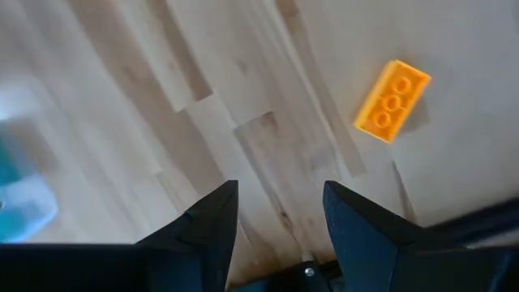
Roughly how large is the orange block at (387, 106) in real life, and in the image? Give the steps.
True size: about 6.4 cm
Edges: (372, 134), (411, 66)
Size in pixels = sqrt((411 - 372)^2 + (134 - 66)^2) = 78 px
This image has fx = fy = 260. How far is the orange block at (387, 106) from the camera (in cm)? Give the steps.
Depth = focal length * true size / size in pixels = 260 * 6.4 / 78 = 21.3 cm
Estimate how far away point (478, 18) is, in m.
0.223
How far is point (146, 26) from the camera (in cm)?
24.8
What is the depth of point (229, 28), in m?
0.242
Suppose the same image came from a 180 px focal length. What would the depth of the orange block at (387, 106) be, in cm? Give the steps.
Depth = focal length * true size / size in pixels = 180 * 6.4 / 78 = 14.8 cm
